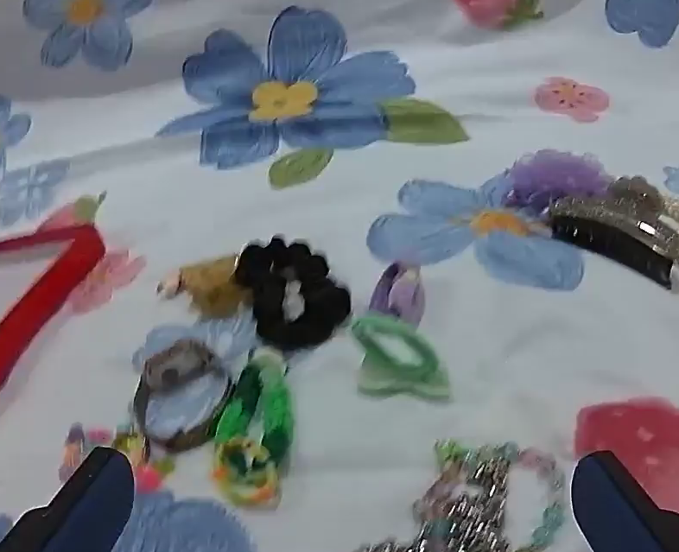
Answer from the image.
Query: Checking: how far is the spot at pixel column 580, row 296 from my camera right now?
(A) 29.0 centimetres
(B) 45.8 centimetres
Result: (A) 29.0 centimetres
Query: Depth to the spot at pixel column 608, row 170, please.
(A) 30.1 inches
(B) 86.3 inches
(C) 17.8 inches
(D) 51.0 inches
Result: (C) 17.8 inches
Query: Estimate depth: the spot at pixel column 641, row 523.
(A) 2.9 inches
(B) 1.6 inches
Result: (A) 2.9 inches
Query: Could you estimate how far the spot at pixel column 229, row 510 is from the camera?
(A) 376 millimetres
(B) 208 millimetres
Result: (B) 208 millimetres
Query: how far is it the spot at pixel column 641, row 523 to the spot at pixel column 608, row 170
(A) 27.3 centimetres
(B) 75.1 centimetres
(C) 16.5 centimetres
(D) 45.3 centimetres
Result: (D) 45.3 centimetres
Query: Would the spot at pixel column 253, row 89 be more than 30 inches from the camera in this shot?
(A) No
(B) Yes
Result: (A) No
